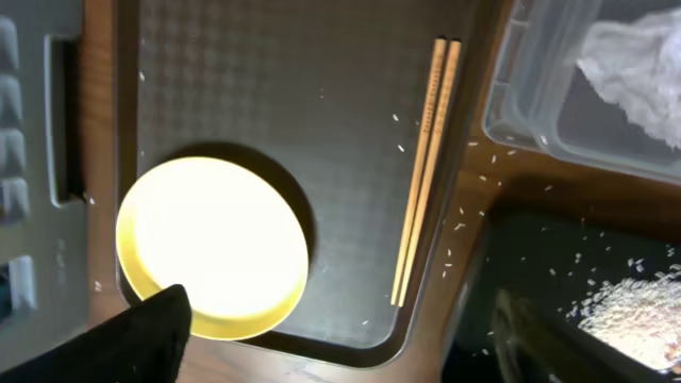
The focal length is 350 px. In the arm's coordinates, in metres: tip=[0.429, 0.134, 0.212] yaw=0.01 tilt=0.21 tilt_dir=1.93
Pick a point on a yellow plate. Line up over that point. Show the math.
Yellow plate: pixel (211, 237)
Where the gripper would land: (356, 173)
Offset right in the image ≈ -0.140 m
Offset up in the image ≈ -0.067 m
Image right, in the arm's axes = (cos(yaw), sin(yaw)) = (cos(0.01), sin(0.01)) = (1.000, 0.010)
Image up, in the arm's axes = (-sin(yaw), cos(yaw)) = (-0.010, 1.000)
Move = offset right × image right + offset up × image up = -0.140 × (1.000, 0.010) + (-0.067) × (-0.010, 1.000) = (-0.139, -0.068) m
New position = tip + move = (0.429, 0.134) + (-0.139, -0.068) = (0.290, 0.066) m
Distance to move = √((-0.139)² + (-0.068)²) = 0.155 m
Already lined up (within 0.02 m)? 0.155 ≥ 0.02, so no
